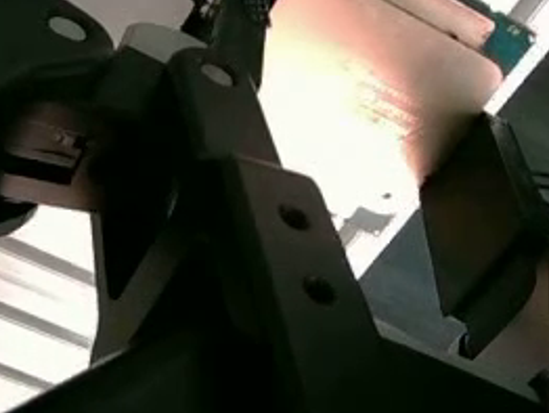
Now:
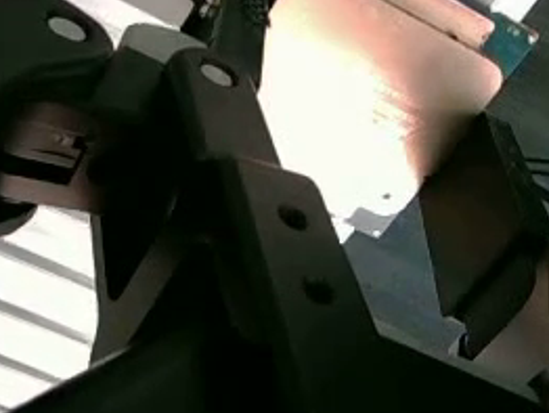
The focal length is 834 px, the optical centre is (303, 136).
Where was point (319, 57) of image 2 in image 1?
moved
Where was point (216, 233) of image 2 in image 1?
on the gripper
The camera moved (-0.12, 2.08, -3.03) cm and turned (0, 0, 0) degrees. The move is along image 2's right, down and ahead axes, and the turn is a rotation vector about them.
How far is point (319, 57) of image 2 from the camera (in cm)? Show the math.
Match in image 1: it moved, so can't triangulate
Estimated depth ≈ 14.6 cm
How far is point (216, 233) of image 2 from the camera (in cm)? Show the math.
Match in image 1: it moves with the camera, so can't triangulate
Estimated depth ≈ 8.9 cm
